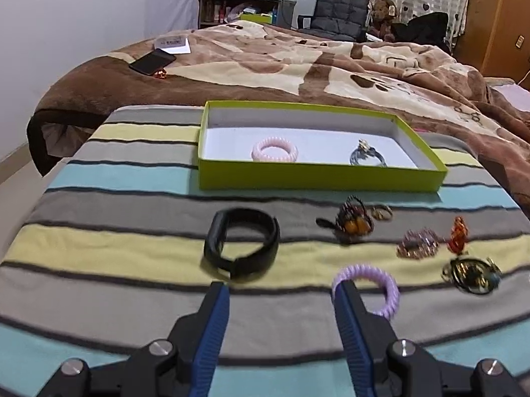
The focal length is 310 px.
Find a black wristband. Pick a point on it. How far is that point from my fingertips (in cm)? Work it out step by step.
Where the fingertips would meet: at (280, 290), depth: about 13.1 cm
Black wristband: at (260, 260), depth: about 21.5 cm
Forward = object depth - fingertip depth = 21.5 - 13.1 = 8.4 cm
Right of the fingertips: about -1.4 cm
Down from the fingertips: about 0.0 cm
Distance = sqrt(forward^2 + right^2 + down^2) = sqrt(8.4^2 + (-1.4)^2 + 0.0^2) = 8.5 cm
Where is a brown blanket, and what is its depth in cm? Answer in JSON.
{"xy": [291, 72], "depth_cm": 84.5}
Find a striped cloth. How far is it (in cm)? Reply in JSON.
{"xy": [102, 269], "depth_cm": 19.7}
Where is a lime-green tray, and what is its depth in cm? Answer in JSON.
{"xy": [216, 174], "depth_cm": 27.7}
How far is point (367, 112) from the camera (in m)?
0.42
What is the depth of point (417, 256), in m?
0.25
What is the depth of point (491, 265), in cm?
24.2
